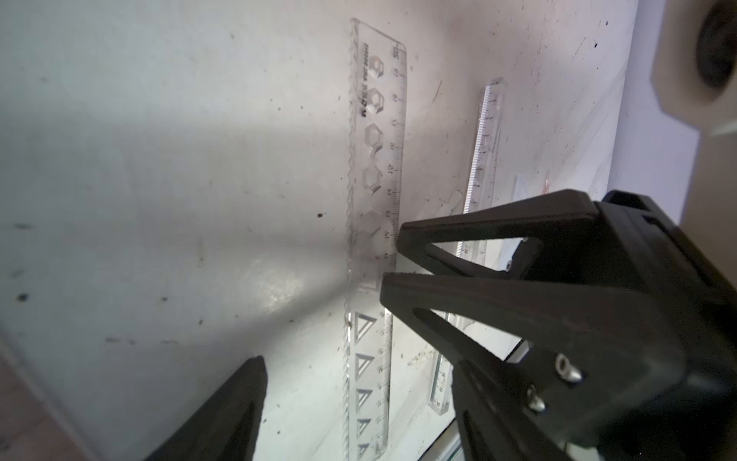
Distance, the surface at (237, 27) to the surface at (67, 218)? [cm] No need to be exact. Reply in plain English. Roughly 6 cm.
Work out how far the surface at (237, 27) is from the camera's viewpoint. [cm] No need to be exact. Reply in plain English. Close to 8 cm.
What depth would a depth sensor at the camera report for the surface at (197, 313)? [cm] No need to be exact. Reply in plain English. The surface at (197, 313) sits about 8 cm away.
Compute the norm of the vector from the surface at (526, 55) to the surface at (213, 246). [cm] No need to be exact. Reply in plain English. Close to 25 cm.
